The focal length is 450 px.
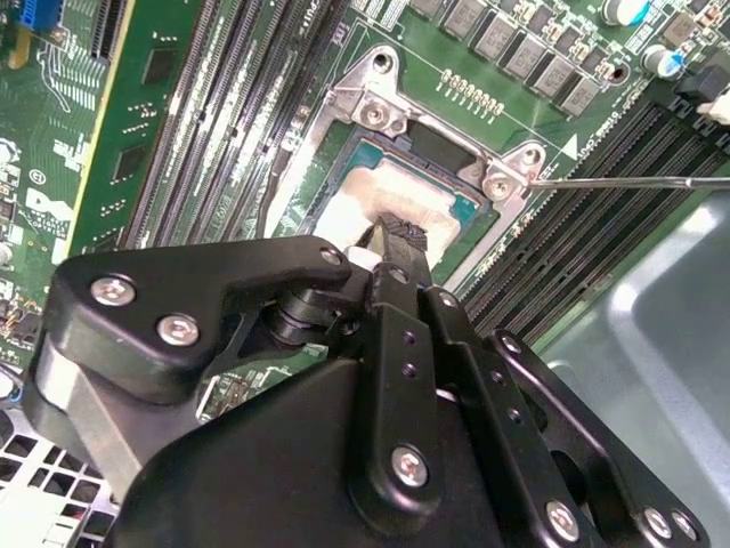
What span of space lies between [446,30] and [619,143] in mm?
64

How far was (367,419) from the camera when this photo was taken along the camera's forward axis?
0.226ft

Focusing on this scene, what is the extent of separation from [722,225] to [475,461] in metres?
0.134

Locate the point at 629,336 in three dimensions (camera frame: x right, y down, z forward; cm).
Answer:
(9.6, 2.3, 16.3)

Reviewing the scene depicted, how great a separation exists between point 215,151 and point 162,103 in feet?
0.069

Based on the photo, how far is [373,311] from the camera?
0.099 metres

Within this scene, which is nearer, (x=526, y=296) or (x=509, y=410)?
(x=509, y=410)

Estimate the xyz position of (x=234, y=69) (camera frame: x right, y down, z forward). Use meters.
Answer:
(-0.037, -0.058, 0.130)

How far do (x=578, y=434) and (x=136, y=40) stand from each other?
13.1cm

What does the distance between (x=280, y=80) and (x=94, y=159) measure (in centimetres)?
5.5

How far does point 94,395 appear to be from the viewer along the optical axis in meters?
0.063

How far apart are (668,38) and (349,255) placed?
4.23 inches

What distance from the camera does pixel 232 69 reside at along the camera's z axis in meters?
0.129

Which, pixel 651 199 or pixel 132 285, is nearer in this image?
pixel 132 285

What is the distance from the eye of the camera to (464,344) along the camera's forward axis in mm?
102

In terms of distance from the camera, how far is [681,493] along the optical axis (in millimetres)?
125

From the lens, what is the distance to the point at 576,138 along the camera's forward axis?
0.142m

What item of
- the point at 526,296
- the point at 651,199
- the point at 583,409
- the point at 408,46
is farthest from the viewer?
the point at 526,296

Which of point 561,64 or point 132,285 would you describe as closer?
point 132,285

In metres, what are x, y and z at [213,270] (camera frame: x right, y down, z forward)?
(-0.028, 0.000, 0.085)

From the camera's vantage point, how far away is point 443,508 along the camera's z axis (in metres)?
0.067

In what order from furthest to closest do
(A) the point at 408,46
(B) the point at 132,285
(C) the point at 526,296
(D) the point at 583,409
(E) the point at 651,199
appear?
(C) the point at 526,296 → (E) the point at 651,199 → (A) the point at 408,46 → (D) the point at 583,409 → (B) the point at 132,285

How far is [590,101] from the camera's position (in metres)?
0.130
